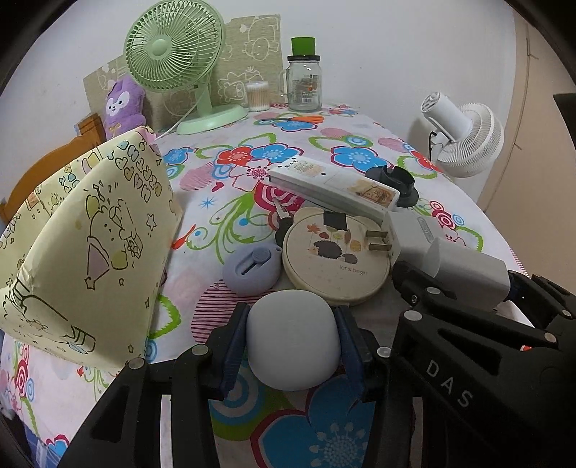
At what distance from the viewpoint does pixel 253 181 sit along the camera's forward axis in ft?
0.767

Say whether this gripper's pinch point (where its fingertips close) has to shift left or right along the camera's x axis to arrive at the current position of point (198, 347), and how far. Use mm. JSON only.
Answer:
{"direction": "left", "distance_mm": 35}

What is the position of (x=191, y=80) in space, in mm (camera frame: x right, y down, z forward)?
(-190, -329, 298)

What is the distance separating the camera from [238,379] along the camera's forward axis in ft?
0.345

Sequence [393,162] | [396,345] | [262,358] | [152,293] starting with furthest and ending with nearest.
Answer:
1. [393,162]
2. [152,293]
3. [262,358]
4. [396,345]

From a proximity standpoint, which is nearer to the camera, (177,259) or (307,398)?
(307,398)

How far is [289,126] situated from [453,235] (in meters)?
0.327

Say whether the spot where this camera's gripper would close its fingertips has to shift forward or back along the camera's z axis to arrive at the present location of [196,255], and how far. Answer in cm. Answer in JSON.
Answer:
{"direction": "forward", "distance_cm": 3.6}

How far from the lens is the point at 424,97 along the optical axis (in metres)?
0.527

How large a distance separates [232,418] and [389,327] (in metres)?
0.106

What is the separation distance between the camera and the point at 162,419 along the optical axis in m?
0.084

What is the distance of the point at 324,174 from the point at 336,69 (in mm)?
531

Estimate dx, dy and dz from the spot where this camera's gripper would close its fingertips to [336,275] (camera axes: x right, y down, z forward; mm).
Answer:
(29, -20, 3)

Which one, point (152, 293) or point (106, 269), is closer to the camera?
point (106, 269)

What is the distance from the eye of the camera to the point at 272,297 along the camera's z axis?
4.54 inches

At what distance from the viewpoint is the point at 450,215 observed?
187 mm

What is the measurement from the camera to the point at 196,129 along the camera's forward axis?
392 mm

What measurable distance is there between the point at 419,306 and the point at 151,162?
0.634 feet

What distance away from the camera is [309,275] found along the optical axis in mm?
133

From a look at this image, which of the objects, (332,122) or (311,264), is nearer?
(311,264)

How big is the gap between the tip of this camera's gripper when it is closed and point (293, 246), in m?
0.042

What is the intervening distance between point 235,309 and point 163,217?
0.339 ft

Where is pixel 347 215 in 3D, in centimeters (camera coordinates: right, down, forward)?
(4.5, -2.8, 16.9)

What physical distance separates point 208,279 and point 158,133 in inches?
21.70

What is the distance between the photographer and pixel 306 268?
136 mm

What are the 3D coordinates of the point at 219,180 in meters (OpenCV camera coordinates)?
(-0.082, -0.083, 0.241)

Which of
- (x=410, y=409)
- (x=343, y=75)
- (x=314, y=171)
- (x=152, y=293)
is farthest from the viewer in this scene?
(x=343, y=75)
